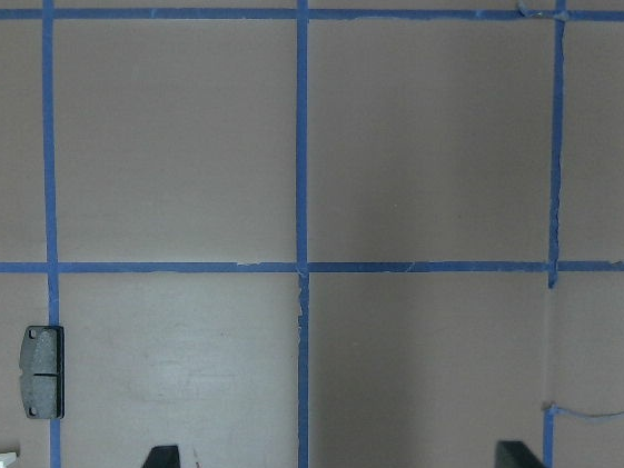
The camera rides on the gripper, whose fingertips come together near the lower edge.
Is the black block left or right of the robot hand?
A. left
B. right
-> A
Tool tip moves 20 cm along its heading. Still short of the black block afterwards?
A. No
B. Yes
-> B
